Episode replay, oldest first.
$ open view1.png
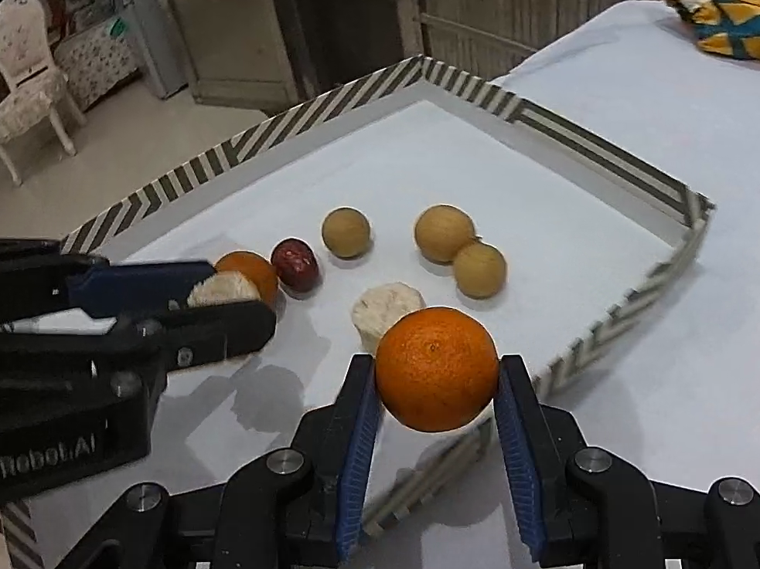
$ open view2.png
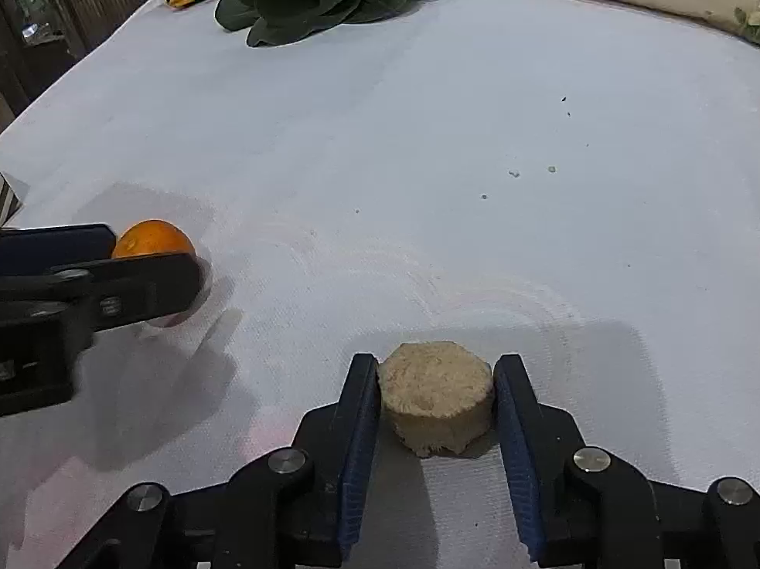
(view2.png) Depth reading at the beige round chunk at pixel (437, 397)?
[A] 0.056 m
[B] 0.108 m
B
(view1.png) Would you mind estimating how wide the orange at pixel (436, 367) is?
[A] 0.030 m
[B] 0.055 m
A
